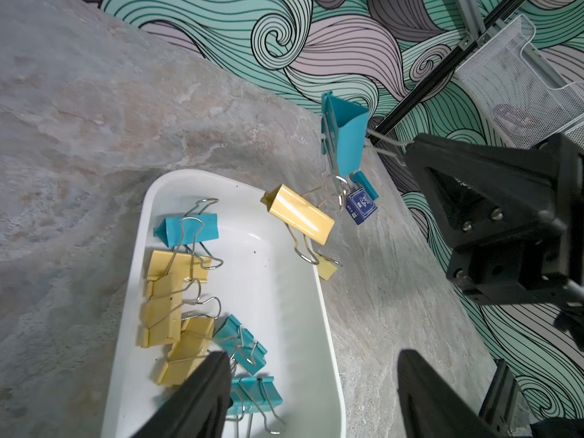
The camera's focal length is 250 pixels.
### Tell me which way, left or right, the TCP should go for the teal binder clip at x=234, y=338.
Left.

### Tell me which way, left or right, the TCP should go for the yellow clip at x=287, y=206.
Left.

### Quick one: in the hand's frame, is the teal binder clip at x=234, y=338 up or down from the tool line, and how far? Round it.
Down: 10cm.

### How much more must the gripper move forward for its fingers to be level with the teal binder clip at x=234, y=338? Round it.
9cm.

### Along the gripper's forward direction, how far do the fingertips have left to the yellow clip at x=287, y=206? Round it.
9cm.

